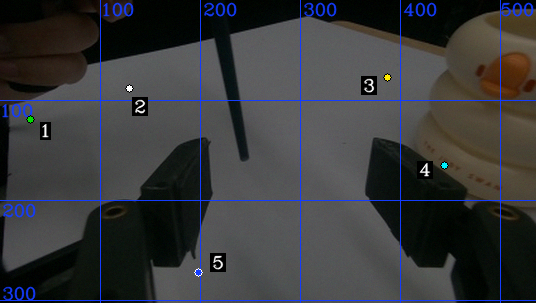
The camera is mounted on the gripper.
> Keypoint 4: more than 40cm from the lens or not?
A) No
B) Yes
A)
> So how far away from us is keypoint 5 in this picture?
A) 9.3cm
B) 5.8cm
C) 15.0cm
C)
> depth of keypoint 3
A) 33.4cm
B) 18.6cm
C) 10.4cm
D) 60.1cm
A)
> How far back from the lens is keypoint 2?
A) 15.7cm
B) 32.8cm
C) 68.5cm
B)
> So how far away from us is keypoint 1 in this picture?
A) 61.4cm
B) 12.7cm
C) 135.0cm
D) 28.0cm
D)
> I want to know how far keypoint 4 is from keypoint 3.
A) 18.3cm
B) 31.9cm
A)
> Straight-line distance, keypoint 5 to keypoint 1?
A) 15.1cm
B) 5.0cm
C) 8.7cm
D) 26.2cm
D)
